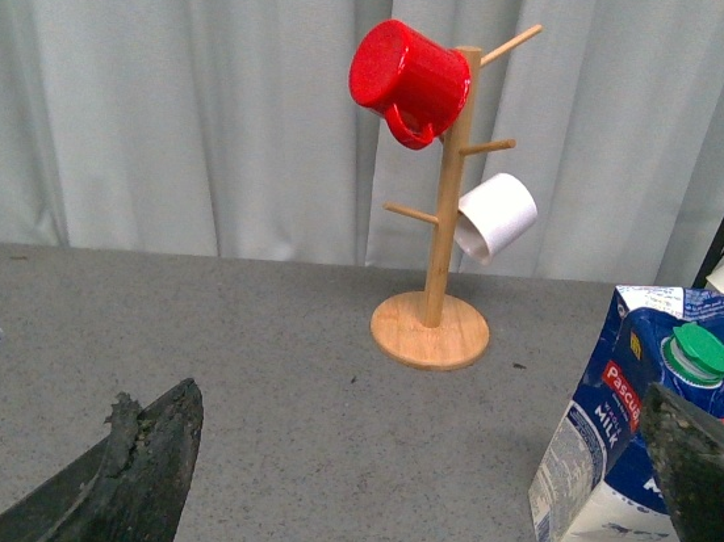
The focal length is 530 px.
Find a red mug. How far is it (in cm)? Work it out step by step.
Pixel: (407, 70)
Edge pixels: (353, 58), (459, 112)
Size in the image = sqrt((459 - 353)^2 + (112 - 58)^2) = 119 px
Physical size ≈ 9.2 cm
Distance = focal length * physical size / size in the image = 530 * 9.2 / 119 = 41.0 cm
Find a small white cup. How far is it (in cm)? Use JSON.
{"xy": [499, 217], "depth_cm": 50.1}
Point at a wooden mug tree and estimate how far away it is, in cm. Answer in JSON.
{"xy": [442, 217], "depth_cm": 49.9}
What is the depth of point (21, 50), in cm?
58.8
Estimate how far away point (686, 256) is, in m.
0.71
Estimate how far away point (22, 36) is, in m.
0.58
